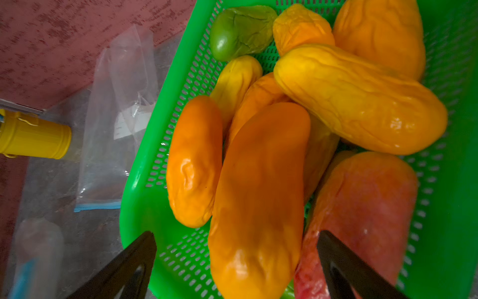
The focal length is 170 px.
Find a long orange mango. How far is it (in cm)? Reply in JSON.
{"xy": [259, 181], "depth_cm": 12.4}
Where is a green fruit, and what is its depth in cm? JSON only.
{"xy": [240, 31], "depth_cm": 19.6}
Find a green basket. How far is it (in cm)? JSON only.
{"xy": [134, 194], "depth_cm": 19.2}
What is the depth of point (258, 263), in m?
0.111
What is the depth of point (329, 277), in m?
0.083
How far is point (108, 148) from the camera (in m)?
0.382
